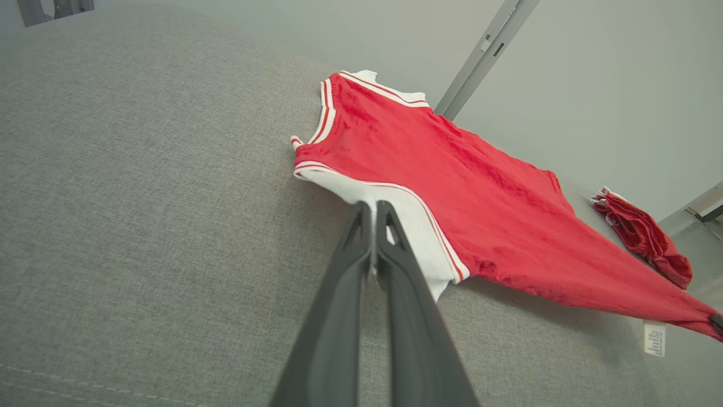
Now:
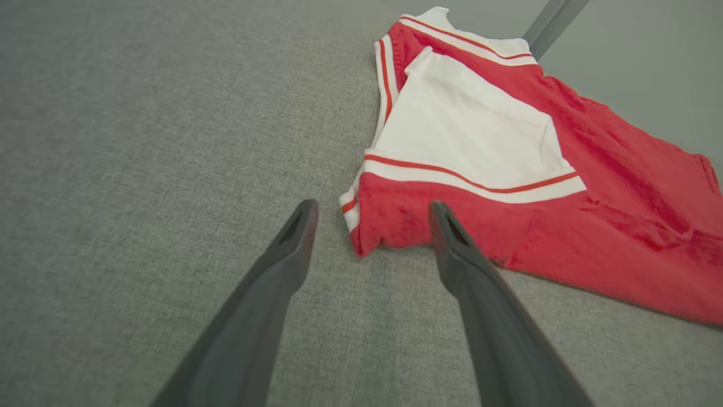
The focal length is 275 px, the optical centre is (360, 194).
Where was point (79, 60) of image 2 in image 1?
[140, 67]
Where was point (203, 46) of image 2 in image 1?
[214, 71]
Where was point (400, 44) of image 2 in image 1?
[336, 84]
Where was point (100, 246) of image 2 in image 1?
[159, 149]
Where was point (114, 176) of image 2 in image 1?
[166, 122]
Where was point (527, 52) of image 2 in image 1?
[423, 99]
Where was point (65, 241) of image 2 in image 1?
[140, 144]
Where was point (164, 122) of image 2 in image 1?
[193, 103]
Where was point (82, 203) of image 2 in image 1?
[149, 131]
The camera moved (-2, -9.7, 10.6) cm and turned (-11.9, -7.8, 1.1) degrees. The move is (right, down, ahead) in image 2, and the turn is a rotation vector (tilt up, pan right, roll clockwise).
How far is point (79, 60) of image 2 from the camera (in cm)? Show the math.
Match in image 1: (140, 67)
Lens distortion: too large to triangulate
Estimated depth ≈ 14.9 cm
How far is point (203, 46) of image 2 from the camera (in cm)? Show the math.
Match in image 1: (214, 71)
Lens distortion: small
Corrected for the turn = (214, 71) rotated by (11.9, 7.8, -1.1) degrees = (242, 8)
Disparity in x = 242 - 203 = 39 px
Pixels from centre = 242 - 360 = -118 px
Depth = (focal length × move right - pixels from centre × move ahead) / disparity = (275 × (-2) - (-118) × 10.6) / 39 = (-550 - (-1250.8)) / 39 = 700.8 / 39 = 18.0 cm
